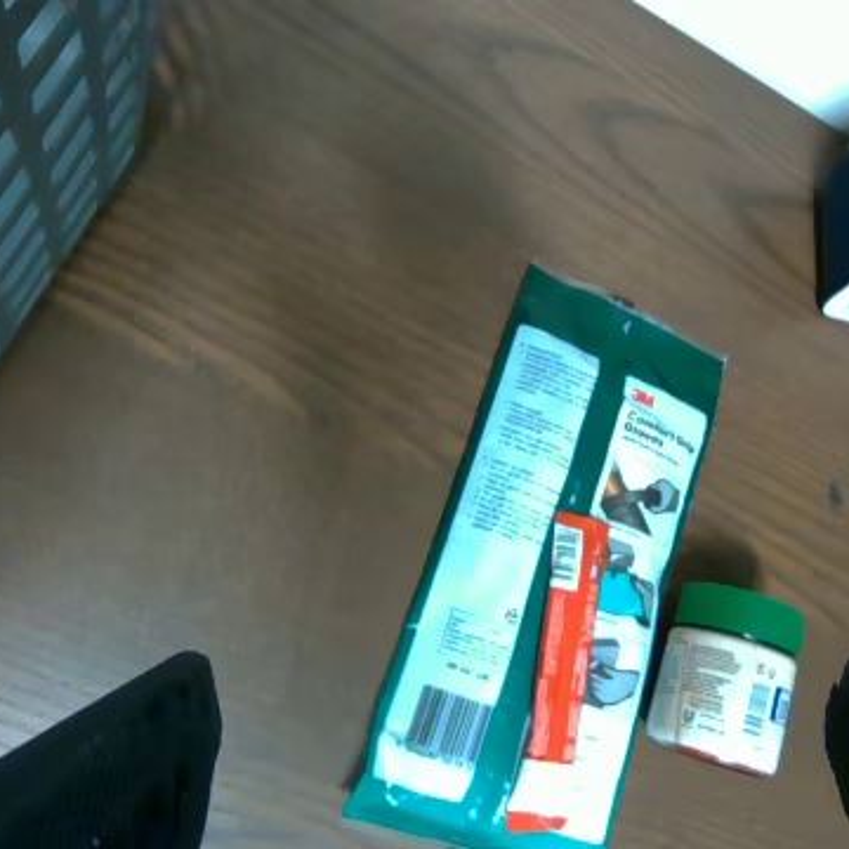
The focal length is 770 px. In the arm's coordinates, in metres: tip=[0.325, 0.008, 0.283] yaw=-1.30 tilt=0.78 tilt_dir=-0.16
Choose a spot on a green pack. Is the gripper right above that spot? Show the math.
Green pack: pixel (597, 402)
Spot straight below the gripper: (272, 630)
Offset right in the image ≈ 0.163 m
Offset up in the image ≈ 0.126 m
Image right, in the arm's axes = (cos(yaw), sin(yaw)) = (cos(-1.30), sin(-1.30)) = (0.267, -0.964)
Image up, in the arm's axes = (-sin(yaw), cos(yaw)) = (0.964, 0.267)
Move = offset right · image right + offset up · image up = 0.163 · (0.267, -0.964) + 0.126 · (0.964, 0.267) = (0.165, -0.123) m
Goal = tip + move = (0.325, 0.008) + (0.165, -0.123) = (0.490, -0.115) m
Distance to move = √(0.165² + (-0.123)²) = 0.206 m
Lined up (within 0.02 m)? 0.206 ≥ 0.02, so no
